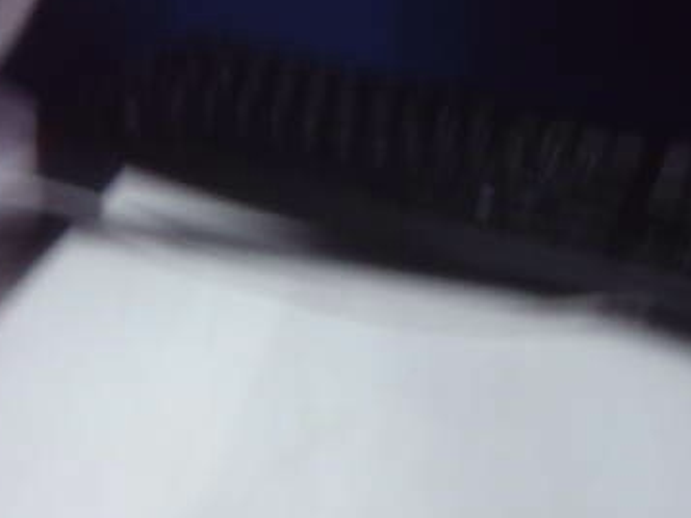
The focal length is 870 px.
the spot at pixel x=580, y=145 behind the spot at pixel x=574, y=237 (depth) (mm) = 78
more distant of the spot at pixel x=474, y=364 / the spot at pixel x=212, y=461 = spot at pixel x=474, y=364
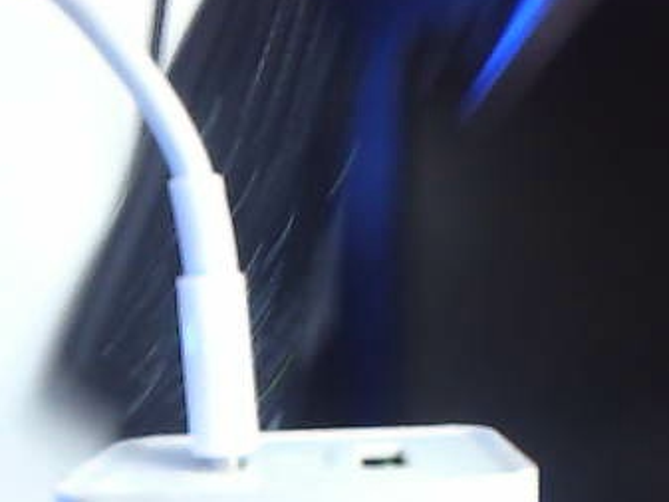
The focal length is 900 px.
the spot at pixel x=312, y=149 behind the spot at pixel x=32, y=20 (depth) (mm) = 169
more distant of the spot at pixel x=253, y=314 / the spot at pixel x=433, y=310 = spot at pixel x=253, y=314
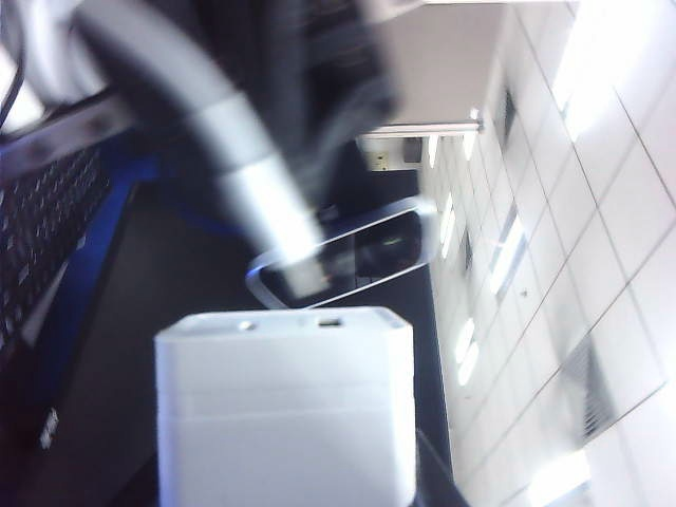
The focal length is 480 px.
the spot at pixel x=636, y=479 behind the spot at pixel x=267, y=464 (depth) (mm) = 2166
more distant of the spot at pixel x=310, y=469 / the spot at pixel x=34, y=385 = spot at pixel x=34, y=385
